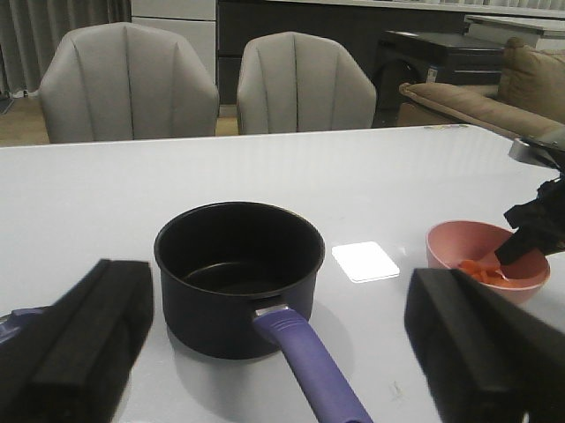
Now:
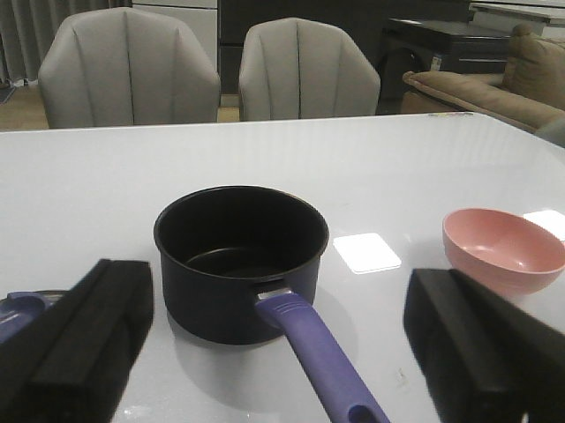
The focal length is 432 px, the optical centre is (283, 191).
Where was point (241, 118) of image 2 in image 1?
[239, 130]
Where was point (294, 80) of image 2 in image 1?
[291, 93]
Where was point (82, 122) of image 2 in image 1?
[82, 136]
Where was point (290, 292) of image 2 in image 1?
[286, 308]
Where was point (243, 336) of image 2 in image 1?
[241, 350]
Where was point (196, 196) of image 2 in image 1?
[195, 212]
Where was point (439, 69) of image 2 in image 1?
[434, 80]
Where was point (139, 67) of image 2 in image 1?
[139, 81]
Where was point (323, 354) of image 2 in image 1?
[318, 370]
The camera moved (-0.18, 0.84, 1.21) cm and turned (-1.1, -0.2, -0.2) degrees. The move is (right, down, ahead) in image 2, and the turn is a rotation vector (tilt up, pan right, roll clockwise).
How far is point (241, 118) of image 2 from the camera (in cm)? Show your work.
Match in image 1: (239, 130)
Lens distortion: small
Corrected for the turn = (239, 130) rotated by (1.1, 0.2, 0.2) degrees = (241, 121)
Parallax in y = 121 - 118 = 3 px, too small to triangulate
Depth by eye ~ 129.7 cm
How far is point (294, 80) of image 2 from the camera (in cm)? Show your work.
Match in image 1: (291, 93)
Lens distortion: small
Corrected for the turn = (291, 93) rotated by (1.1, 0.2, 0.2) degrees = (293, 84)
Parallax in y = 84 - 80 = 4 px, too small to triangulate
Depth by eye ~ 140.0 cm
